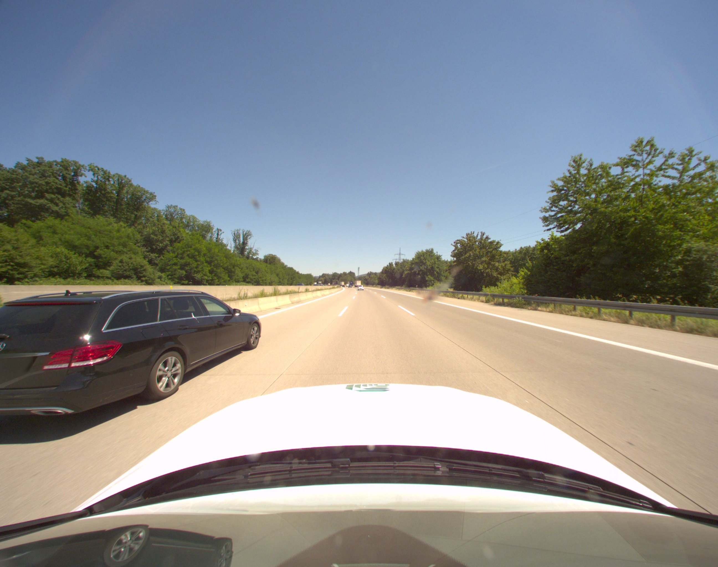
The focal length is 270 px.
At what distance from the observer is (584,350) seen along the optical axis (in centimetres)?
594

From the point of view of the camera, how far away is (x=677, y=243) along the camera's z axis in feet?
43.9

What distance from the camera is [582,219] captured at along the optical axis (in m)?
15.3

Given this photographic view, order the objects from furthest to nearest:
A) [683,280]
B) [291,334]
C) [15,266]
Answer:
1. [15,266]
2. [683,280]
3. [291,334]

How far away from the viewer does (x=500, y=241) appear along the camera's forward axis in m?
33.9

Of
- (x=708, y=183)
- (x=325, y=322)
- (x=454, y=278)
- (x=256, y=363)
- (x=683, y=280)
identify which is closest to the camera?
(x=256, y=363)

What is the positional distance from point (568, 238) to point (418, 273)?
172 feet

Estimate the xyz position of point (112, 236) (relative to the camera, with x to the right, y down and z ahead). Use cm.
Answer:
(-3742, -670, 3989)

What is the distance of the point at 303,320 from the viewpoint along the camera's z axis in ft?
39.3

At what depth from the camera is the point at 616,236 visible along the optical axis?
606 inches

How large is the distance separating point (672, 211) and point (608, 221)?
2.61m

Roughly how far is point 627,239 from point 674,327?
806cm

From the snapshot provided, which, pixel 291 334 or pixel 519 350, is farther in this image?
pixel 291 334

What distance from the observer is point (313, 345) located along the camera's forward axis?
6.90 m

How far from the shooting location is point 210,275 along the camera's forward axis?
51.2 metres

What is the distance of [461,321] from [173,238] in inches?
2116

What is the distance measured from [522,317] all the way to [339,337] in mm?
8465

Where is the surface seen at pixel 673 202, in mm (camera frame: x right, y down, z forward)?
(16380, -4171, 14233)

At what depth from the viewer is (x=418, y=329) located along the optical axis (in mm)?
9132

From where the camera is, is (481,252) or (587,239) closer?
(587,239)

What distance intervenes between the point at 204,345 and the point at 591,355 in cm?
746

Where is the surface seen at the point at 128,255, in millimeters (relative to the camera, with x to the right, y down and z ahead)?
(-32161, -3559, 36631)

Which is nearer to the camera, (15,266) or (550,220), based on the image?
(550,220)
